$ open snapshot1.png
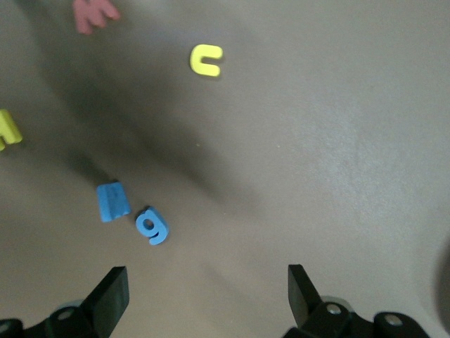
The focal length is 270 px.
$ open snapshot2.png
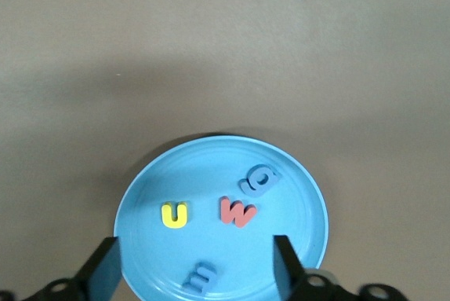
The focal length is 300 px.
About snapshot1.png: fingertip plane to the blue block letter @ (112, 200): 3 in
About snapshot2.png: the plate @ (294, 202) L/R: right
